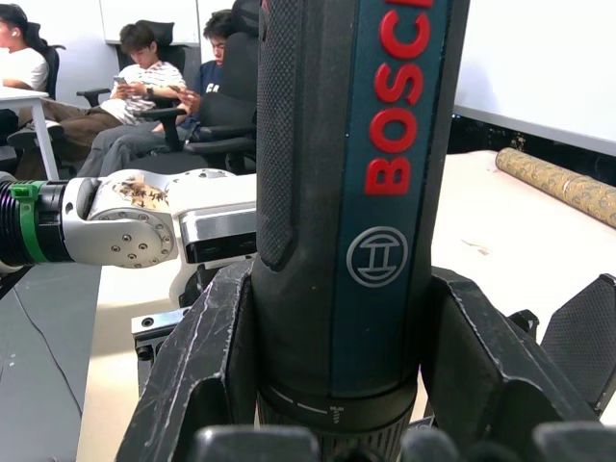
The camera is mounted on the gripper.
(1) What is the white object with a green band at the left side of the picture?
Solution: It is part of a robotic arm.
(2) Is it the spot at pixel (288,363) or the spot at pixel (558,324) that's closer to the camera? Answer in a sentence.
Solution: The nearer to the camera, of the spot at pixel (288,363) and the spot at pixel (558,324), is the spot at pixel (288,363).
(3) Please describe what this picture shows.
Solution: A gripper holds a dark Bosch power tool above a pale tabletop, with a white robotic arm to the left and several people seated in the background.
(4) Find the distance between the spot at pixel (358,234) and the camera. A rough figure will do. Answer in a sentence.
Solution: From the look of it, the spot at pixel (358,234) is 0.06m from the camera.
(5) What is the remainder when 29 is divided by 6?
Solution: The remainder is 5.
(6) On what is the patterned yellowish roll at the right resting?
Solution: On the pale tabletop.
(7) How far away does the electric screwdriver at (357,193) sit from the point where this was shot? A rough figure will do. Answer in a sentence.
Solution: The camera is separated from the electric screwdriver at (357,193) by 0.06m.
